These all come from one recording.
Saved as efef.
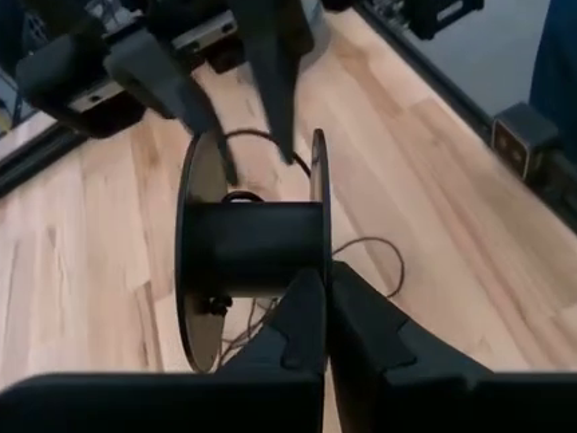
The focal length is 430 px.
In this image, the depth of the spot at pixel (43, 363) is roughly 479 millimeters.
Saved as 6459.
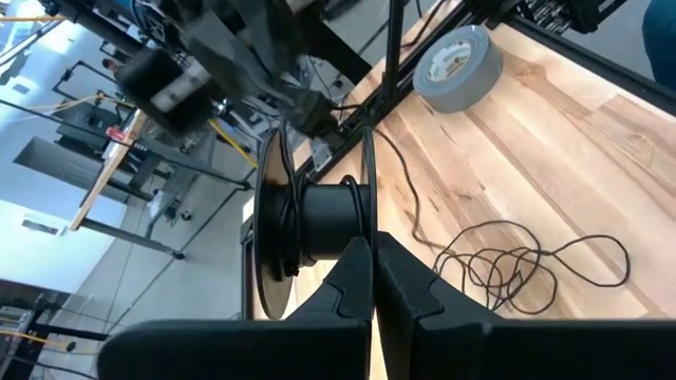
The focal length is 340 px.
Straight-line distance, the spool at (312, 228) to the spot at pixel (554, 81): 471 millimeters.
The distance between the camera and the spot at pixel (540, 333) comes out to 35 millimeters.
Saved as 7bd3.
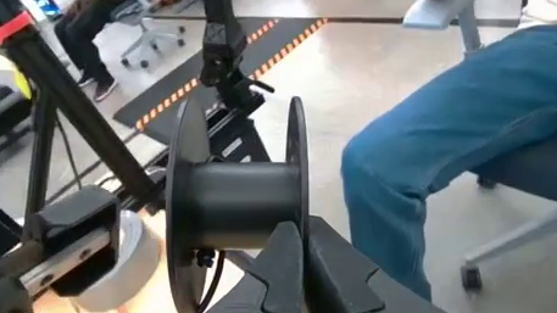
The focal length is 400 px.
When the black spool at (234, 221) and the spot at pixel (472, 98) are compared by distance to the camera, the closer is the black spool at (234, 221).
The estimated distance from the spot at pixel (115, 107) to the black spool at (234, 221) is 3237 millimeters.
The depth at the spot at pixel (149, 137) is 2484 millimeters.
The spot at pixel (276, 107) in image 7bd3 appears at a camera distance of 2160 millimeters.
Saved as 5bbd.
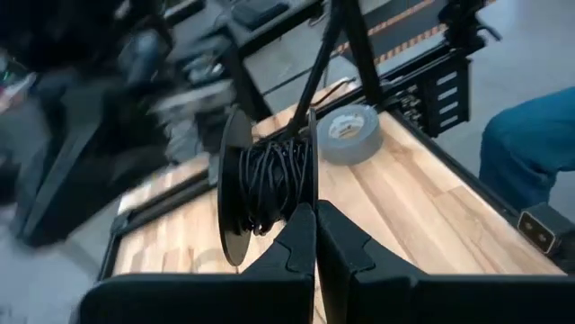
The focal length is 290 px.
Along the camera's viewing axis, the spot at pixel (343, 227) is 82 millimeters out.
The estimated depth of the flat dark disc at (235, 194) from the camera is 136 millimeters.
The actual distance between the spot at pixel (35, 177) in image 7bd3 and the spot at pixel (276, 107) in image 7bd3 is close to 1683 millimeters.
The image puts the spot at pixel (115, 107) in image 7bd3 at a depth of 3071 millimeters.
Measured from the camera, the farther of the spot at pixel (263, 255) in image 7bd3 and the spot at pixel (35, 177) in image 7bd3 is the spot at pixel (35, 177) in image 7bd3.
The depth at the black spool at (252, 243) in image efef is 116 millimeters.
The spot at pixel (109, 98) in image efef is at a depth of 234 millimeters.
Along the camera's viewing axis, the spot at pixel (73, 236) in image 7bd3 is 183 millimeters out.
